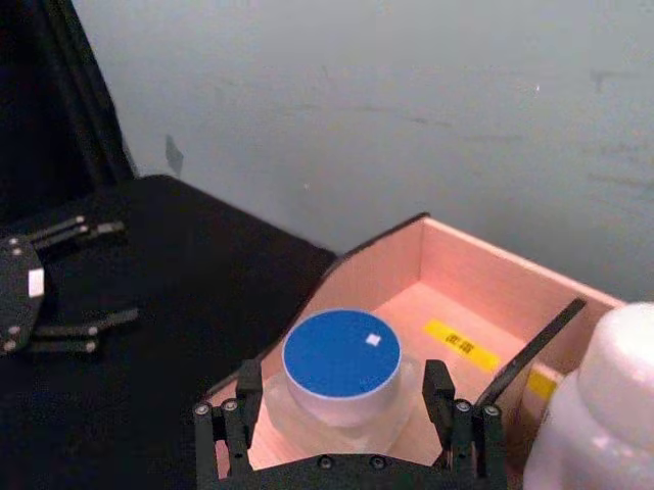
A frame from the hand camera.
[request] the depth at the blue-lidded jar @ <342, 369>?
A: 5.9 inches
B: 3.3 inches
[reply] A: 5.9 inches
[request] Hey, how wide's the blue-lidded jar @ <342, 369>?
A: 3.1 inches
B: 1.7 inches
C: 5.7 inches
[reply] B: 1.7 inches
